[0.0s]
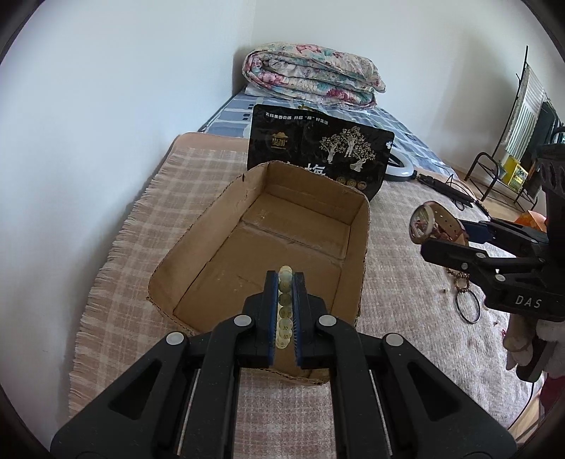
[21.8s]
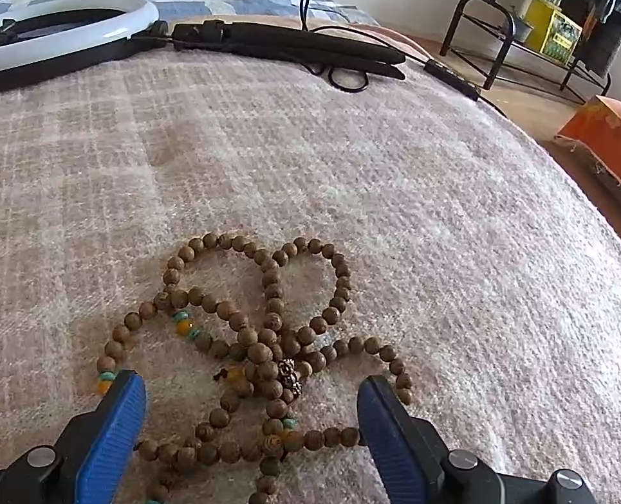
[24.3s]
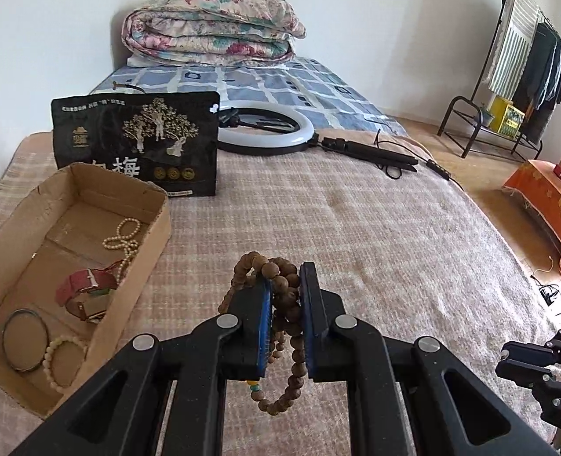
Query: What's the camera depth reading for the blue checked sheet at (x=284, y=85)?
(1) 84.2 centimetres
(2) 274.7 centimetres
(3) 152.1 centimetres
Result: 1
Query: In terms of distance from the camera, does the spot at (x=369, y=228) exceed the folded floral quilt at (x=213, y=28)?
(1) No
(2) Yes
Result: 1
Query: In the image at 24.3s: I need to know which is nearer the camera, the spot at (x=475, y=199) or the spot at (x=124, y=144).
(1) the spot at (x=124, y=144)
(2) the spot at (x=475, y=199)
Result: 1
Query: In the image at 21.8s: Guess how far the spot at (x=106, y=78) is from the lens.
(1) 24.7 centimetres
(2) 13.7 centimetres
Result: 1
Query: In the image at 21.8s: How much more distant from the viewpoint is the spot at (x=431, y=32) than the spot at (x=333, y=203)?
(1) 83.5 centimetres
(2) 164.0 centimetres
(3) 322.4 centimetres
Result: 2
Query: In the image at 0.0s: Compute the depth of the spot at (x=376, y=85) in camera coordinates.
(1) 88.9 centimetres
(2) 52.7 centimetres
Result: 1
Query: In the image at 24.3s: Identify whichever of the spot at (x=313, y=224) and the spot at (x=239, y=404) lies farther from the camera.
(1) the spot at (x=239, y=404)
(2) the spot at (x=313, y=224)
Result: 2
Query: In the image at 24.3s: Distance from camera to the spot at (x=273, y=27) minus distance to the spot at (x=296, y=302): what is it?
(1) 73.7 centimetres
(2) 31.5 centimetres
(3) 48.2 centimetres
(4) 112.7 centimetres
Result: 1
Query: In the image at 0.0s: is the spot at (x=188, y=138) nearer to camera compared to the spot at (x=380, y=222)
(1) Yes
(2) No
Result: 2
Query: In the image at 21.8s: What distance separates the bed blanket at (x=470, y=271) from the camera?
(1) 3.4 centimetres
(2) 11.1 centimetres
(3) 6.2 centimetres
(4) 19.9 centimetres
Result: 4
